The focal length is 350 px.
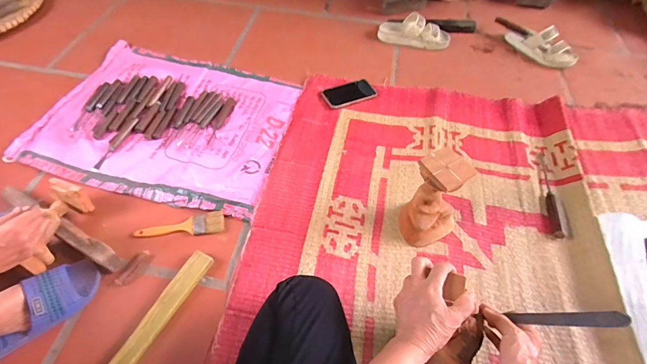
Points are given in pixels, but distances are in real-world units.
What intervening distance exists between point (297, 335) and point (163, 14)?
1.107 meters

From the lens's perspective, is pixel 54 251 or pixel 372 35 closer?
pixel 54 251

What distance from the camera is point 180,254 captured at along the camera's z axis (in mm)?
694

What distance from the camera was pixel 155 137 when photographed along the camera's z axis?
2.786 feet

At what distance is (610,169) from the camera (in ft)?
2.852

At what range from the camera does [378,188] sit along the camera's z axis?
2.692 ft

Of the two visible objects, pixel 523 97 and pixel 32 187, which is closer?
pixel 32 187

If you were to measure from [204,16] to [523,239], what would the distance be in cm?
111.1

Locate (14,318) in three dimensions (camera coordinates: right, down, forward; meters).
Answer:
(-0.514, 0.228, 0.559)

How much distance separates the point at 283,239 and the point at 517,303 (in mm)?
462

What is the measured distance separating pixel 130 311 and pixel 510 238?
76.8 cm

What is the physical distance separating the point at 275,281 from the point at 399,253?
25.8cm

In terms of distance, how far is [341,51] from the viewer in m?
1.118

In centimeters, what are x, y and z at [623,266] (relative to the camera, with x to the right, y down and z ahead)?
(54.7, 15.5, 67.8)

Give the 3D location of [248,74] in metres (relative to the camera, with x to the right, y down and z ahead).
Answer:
(-0.219, -0.310, 1.007)

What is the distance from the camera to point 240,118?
906 mm

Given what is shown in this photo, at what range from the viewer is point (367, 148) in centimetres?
87.2

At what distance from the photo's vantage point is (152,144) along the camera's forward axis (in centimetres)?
84.0

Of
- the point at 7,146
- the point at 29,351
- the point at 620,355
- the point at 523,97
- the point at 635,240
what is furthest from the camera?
the point at 523,97

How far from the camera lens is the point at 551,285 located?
0.703 meters

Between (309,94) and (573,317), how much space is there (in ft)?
2.418

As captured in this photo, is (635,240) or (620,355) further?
(635,240)

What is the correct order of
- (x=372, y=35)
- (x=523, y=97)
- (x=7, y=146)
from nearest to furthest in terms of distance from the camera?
(x=7, y=146), (x=523, y=97), (x=372, y=35)
